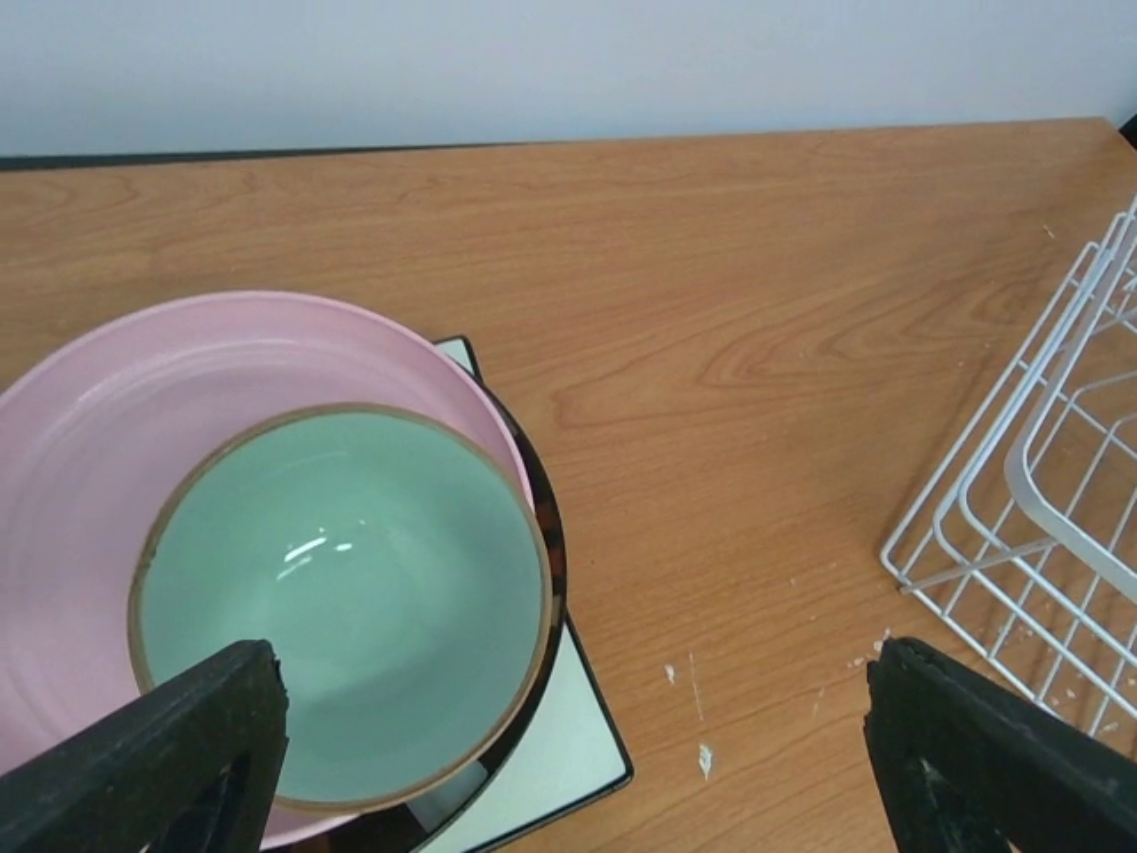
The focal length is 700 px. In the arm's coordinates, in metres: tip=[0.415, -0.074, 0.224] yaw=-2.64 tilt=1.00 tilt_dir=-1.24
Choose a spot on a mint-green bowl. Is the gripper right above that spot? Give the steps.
Mint-green bowl: pixel (352, 534)
Going straight down, the gripper lands at: (464, 768)
Gap right in the image ~ -0.042 m
Gap up in the image ~ 0.075 m
Image right, in the arm's axes = (cos(yaw), sin(yaw)) = (cos(-2.64), sin(-2.64)) = (-0.877, -0.481)
Image up, in the arm's axes = (-sin(yaw), cos(yaw)) = (0.481, -0.877)
Move = gap right * image right + gap up * image up = -0.042 * (-0.877, -0.481) + 0.075 * (0.481, -0.877) = (0.073, -0.046) m
Goal = tip + move = (0.415, -0.074) + (0.073, -0.046) = (0.488, -0.120) m
Length of the move = sqrt(0.073**2 + (-0.046)**2) = 0.086 m
Lined up (within 0.02 m)? 0.086 >= 0.02, so no
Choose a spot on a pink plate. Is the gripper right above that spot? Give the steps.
Pink plate: pixel (119, 413)
Going straight down, the gripper lands at: (464, 768)
Gap right in the image ~ -0.136 m
Gap up in the image ~ 0.122 m
Image right, in the arm's axes = (cos(yaw), sin(yaw)) = (cos(-2.64), sin(-2.64)) = (-0.877, -0.481)
Image up, in the arm's axes = (-sin(yaw), cos(yaw)) = (0.481, -0.877)
Move = gap right * image right + gap up * image up = -0.136 * (-0.877, -0.481) + 0.122 * (0.481, -0.877) = (0.178, -0.042) m
Goal = tip + move = (0.415, -0.074) + (0.178, -0.042) = (0.593, -0.116) m
Length of the move = sqrt(0.178**2 + (-0.042)**2) = 0.183 m
Lined up (within 0.02 m)? 0.183 >= 0.02, so no
